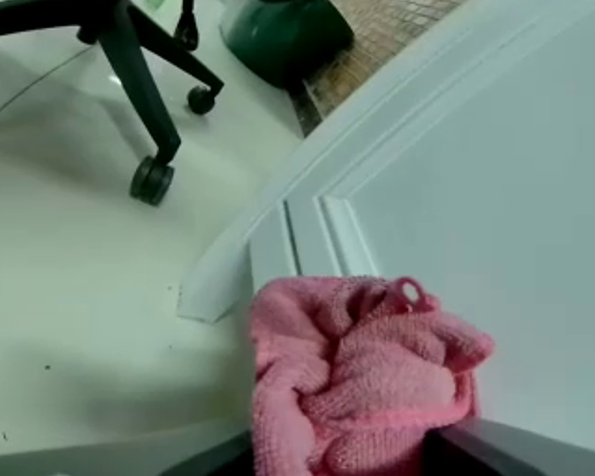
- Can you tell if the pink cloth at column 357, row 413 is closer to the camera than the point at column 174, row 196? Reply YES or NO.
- YES
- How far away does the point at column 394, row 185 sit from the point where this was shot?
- 156 mm
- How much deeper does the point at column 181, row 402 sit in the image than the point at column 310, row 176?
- 53 mm
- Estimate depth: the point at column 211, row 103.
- 709 mm
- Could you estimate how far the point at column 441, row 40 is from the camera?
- 169 mm
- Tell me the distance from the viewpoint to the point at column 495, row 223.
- 102 mm
